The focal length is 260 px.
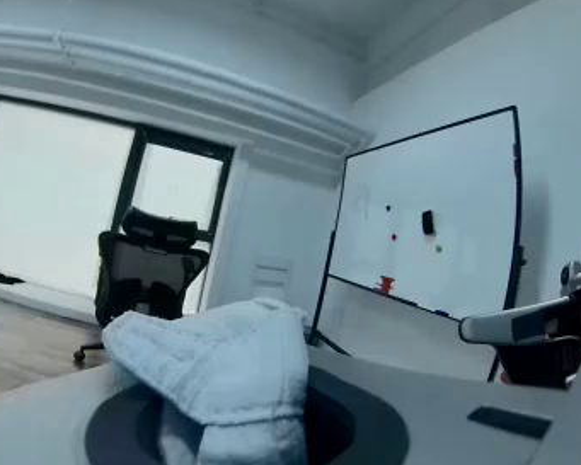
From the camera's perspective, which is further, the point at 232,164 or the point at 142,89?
the point at 232,164

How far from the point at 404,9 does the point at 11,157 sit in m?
4.013

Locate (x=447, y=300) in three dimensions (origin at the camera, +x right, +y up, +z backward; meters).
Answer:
(0.696, -0.302, -1.094)

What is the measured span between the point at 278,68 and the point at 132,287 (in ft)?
7.073

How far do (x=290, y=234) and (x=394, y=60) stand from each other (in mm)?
1897

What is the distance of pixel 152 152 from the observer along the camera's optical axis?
204.6 cm

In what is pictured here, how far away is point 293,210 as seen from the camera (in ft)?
7.893

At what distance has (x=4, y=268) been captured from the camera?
145.0 cm

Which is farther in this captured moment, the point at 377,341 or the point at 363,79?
the point at 363,79

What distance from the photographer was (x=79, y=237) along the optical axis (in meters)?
1.789

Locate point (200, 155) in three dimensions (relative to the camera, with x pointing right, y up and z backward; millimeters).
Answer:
(-837, 728, -2249)

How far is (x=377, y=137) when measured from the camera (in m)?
2.117

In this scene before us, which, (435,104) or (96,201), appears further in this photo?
(96,201)

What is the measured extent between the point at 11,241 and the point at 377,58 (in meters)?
3.997

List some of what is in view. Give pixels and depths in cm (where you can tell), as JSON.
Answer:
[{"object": "clothing", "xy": [218, 385]}, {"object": "chair", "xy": [143, 269], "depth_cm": 106.9}]

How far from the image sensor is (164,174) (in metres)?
2.114

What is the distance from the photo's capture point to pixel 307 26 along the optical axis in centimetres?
220.3

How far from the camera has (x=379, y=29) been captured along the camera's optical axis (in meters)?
2.276
